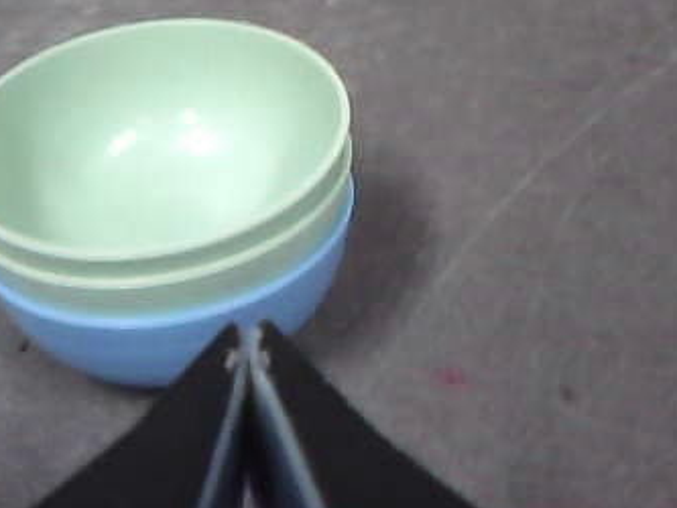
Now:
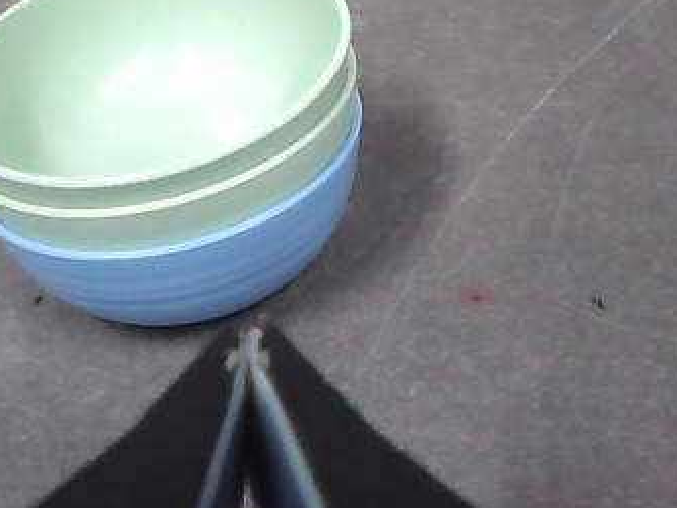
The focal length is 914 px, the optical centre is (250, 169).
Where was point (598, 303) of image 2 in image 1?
[567, 395]
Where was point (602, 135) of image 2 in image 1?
[579, 223]
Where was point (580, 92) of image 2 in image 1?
[560, 178]
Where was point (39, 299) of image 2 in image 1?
[25, 348]
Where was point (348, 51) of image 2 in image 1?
[346, 139]
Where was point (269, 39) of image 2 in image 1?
[268, 111]
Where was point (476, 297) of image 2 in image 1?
[451, 380]
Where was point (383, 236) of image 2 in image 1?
[364, 309]
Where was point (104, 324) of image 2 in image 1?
[88, 379]
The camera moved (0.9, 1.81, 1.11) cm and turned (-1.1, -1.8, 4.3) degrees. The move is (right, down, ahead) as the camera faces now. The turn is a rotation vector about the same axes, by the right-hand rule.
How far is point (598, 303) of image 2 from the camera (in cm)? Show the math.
Match in image 1: (567, 395)
Lens distortion: small
With the camera's turn undone = (567, 395) rotated by (1.1, 1.8, -4.3) degrees = (614, 353)
Disparity in y = 353 - 303 = 50 px
Pixels from centre = 353 - 169 = 184 px
Depth = (focal length * move down - pixels from centre * move ahead) / disparity = (914 * 1.81 - 184 * 1.11) / 50 = (1654.34 - 204.24) / 50 = 1450.1 / 50 = 29.0 cm
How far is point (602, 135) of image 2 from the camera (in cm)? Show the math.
Match in image 1: (579, 223)
Lens distortion: small
With the camera's turn undone = (579, 223) rotated by (1.1, 1.8, -4.3) degrees = (614, 180)
Disparity in y = 180 - 135 = 45 px
Pixels from centre = 180 - 169 = 11 px
Depth = (focal length * move down - pixels from centre * move ahead) / disparity = (914 * 1.81 - 11 * 1.11) / 45 = (1654.34 - 12.21) / 45 = 1642.13 / 45 = 36.5 cm
